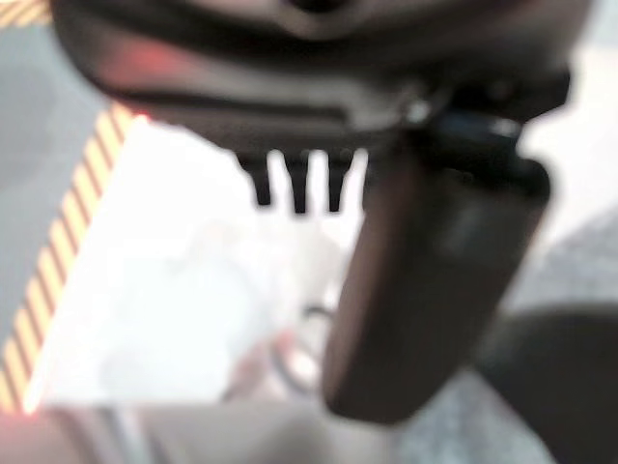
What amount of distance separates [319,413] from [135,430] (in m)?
0.08

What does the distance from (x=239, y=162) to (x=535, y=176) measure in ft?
0.47

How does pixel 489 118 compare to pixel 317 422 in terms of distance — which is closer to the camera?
pixel 489 118

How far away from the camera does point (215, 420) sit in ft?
0.42

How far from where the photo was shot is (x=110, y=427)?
10.6 centimetres

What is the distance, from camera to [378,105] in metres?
0.05

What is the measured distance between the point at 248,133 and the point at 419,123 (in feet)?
0.12

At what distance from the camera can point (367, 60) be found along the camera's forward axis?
0.04 m

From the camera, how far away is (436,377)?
69 millimetres

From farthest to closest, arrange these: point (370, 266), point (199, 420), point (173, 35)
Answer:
point (199, 420)
point (370, 266)
point (173, 35)

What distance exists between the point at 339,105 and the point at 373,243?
0.090 feet

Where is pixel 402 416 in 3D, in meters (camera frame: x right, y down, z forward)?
(0.021, 0.047, 0.080)

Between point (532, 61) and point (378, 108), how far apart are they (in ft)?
0.07

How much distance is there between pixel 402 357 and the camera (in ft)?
0.22

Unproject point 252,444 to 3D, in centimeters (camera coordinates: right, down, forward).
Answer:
(-3.0, 8.6, 12.6)

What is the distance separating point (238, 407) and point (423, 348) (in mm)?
112

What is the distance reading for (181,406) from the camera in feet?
0.41

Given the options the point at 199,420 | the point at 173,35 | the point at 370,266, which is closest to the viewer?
the point at 173,35

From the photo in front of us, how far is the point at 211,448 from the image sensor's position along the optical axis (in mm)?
115

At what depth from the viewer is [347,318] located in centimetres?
7.2

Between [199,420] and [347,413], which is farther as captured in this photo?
[199,420]

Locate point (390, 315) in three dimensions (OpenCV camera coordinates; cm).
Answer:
(1.4, 1.5, 6.3)
